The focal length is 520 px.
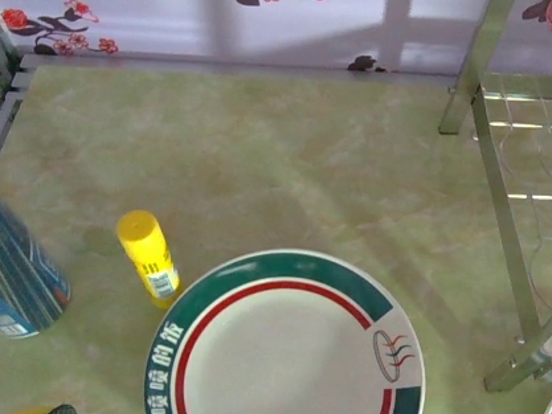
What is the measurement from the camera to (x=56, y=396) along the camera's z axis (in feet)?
1.266

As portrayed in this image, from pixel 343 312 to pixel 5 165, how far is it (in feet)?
1.120

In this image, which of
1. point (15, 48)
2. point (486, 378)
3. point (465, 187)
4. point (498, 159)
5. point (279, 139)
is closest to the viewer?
point (486, 378)

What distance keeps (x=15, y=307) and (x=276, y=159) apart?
253mm

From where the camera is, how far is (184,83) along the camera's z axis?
56.9 cm

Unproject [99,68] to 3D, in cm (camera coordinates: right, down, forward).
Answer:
(-18.6, -14.7, 58.4)

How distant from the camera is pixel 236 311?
412 millimetres

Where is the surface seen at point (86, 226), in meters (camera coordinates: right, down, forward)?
(-0.163, 0.018, 0.469)

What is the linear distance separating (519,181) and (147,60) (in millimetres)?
419

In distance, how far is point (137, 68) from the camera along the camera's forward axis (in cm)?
59.7

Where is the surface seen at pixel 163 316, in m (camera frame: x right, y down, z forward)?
(-0.089, 0.088, 0.419)

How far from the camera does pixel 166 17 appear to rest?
56.8cm

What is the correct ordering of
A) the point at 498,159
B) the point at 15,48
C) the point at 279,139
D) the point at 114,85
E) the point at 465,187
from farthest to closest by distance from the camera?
1. the point at 15,48
2. the point at 114,85
3. the point at 279,139
4. the point at 465,187
5. the point at 498,159

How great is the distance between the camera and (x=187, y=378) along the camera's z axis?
1.247 ft

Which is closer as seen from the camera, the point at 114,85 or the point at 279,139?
the point at 279,139

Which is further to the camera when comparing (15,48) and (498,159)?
(15,48)

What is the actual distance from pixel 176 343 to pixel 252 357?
5.7cm

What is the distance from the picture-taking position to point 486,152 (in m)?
0.437

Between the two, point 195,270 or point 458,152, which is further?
point 458,152

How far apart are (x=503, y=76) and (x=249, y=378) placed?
1.154 feet

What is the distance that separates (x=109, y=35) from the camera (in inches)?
23.27

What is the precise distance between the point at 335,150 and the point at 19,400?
13.34 inches

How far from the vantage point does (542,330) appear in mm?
295
